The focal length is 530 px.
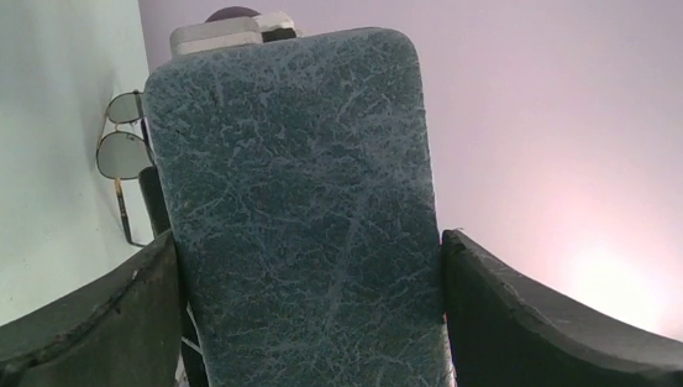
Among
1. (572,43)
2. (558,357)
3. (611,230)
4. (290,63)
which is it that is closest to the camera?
(558,357)

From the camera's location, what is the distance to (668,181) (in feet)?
2.990

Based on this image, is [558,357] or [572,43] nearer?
[558,357]

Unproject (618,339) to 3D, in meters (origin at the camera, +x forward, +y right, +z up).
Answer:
(0.074, 0.038, -0.020)

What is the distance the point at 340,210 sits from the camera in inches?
5.07

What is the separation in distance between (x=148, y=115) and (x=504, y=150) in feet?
2.679

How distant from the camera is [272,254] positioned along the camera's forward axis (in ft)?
0.425

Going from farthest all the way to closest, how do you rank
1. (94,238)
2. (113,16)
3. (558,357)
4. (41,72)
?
(113,16)
(94,238)
(41,72)
(558,357)

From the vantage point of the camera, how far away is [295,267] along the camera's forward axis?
131 mm

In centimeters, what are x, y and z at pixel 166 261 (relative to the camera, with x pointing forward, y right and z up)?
(11.5, -3.9, -1.5)

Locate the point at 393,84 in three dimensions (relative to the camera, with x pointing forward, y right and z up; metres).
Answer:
(0.123, 0.012, 0.025)

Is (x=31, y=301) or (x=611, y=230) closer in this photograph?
(x=31, y=301)

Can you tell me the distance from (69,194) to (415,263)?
15.86 inches

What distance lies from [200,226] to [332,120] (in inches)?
1.59

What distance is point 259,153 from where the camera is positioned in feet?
0.406

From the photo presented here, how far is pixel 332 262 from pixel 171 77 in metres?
0.058

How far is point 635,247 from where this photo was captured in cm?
93.3

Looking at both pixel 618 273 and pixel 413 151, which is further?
pixel 618 273

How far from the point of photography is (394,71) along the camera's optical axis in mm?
122

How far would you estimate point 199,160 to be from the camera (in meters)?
0.123

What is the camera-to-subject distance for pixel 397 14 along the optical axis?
2.657 ft

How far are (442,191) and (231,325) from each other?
0.772 meters
